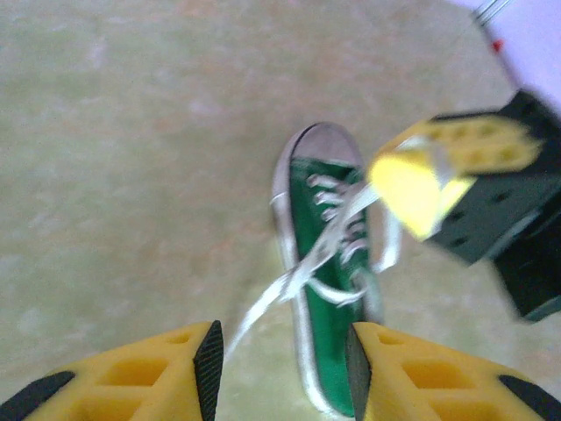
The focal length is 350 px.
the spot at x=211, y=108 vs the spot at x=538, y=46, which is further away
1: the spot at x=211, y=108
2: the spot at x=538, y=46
2

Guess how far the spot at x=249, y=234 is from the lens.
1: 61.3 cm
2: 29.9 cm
2

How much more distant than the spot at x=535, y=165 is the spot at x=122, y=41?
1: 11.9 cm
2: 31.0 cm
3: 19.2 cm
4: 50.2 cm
3

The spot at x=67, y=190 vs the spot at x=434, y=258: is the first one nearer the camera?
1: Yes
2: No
1

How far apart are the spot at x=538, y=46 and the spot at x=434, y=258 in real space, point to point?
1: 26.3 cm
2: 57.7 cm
2

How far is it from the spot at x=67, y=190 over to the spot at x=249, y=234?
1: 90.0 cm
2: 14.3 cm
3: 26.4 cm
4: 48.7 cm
2

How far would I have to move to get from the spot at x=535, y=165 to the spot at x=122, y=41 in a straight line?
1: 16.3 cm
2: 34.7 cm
2

